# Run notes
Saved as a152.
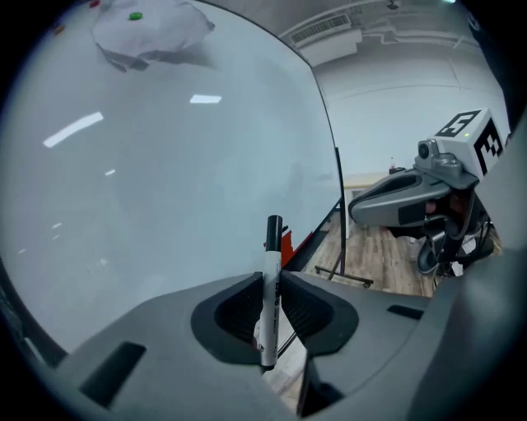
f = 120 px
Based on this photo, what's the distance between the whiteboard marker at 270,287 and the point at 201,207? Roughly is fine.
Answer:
approximately 6 in
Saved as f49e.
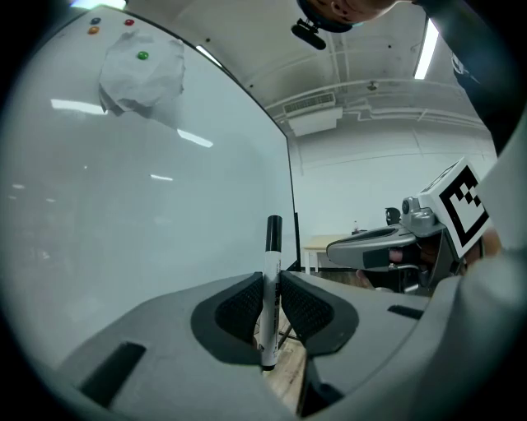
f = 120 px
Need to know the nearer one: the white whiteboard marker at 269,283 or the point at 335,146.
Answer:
the white whiteboard marker at 269,283
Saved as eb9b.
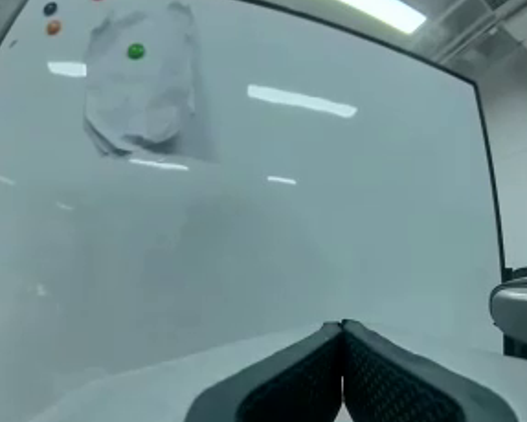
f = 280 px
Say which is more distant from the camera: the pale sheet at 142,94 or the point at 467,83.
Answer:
the point at 467,83
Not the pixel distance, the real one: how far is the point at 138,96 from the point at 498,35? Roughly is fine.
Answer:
approximately 116 in
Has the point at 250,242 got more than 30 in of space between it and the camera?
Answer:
no
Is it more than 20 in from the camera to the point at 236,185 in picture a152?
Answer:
no
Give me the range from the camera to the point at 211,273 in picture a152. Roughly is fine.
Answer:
approximately 8 in
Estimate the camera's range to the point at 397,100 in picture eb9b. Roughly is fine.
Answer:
approximately 22 in
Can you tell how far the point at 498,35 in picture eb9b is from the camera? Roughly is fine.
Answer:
approximately 64 in
